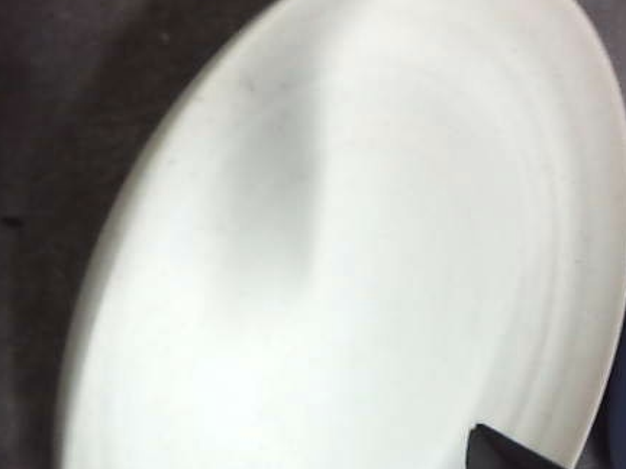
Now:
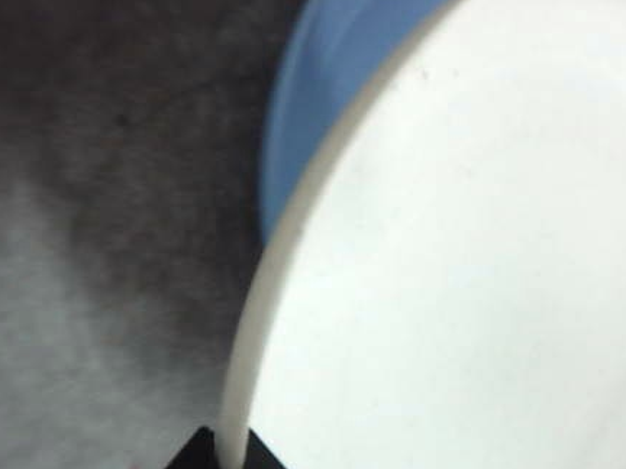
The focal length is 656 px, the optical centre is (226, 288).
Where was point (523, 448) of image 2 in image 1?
out of view
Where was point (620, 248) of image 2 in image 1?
out of view
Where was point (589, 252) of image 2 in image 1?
out of view
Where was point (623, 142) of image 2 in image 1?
out of view
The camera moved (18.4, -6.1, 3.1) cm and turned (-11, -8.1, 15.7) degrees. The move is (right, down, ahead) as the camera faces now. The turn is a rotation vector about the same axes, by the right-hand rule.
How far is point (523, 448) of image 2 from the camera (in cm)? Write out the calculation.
Same point in image 1: out of view, so can't triangulate
Depth by eye ≈ 20.1 cm
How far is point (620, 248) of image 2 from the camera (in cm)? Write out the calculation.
Same point in image 1: out of view, so can't triangulate
Depth by eye ≈ 19.8 cm
